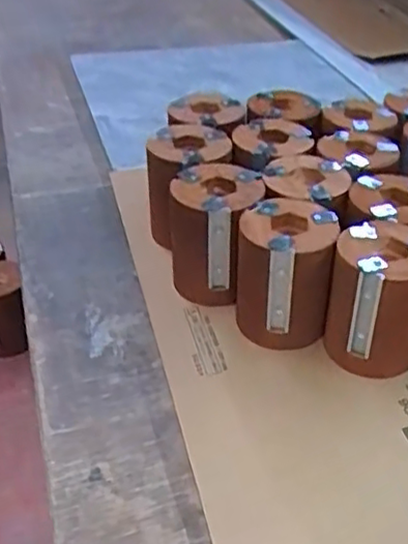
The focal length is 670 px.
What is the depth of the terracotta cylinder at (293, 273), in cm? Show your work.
Edges: (293, 198), (271, 348)
Actual size ≈ 12.5 cm
Size in the image = sqrt((293 - 271)^2 + (348 - 198)^2) = 152 px
Depth = focal length * actual size / size in the image = 670 * 12.5 / 152 = 55.1 cm
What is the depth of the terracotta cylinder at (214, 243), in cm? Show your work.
Edges: (227, 163), (189, 301)
Actual size ≈ 12.6 cm
Size in the image = sqrt((227 - 189)^2 + (301 - 163)^2) = 143 px
Depth = focal length * actual size / size in the image = 670 * 12.6 / 143 = 59.0 cm
